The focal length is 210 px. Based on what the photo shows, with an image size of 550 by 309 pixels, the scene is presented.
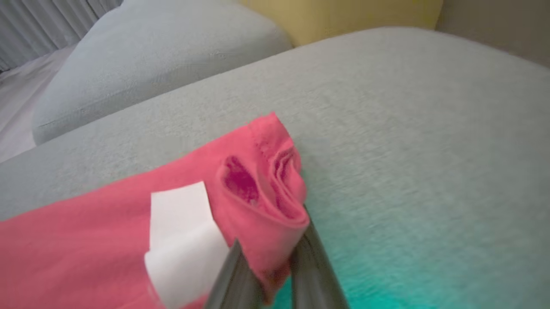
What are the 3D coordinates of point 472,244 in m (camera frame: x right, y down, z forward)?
(0.084, 0.031, 0.086)

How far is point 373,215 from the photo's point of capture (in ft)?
0.329

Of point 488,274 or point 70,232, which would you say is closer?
point 488,274

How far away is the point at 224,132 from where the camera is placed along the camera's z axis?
15.8 centimetres

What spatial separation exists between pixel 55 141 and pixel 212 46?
302 mm

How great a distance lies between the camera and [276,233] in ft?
0.223

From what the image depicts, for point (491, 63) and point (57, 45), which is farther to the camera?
point (57, 45)

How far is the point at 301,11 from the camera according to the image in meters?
0.411

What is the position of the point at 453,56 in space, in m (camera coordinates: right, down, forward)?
(0.168, -0.108, 0.192)

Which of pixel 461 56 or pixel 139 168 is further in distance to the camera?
pixel 461 56

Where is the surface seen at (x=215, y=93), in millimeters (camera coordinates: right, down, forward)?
(-59, -78, 210)

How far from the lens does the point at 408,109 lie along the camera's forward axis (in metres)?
0.147

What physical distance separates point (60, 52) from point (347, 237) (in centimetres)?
372.7

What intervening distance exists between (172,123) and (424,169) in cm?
18.7

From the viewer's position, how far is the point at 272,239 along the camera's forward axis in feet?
0.220

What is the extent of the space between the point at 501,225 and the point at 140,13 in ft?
3.091

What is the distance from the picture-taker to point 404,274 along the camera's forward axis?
0.272 ft

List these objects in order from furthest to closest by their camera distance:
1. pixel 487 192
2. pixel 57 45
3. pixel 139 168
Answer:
pixel 57 45 > pixel 139 168 > pixel 487 192

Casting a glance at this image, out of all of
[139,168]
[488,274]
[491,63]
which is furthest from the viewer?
[491,63]

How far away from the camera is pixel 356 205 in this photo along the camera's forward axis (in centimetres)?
10.5

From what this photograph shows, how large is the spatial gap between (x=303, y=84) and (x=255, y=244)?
0.539ft

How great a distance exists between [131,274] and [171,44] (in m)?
0.462

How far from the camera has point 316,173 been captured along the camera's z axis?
0.121 m
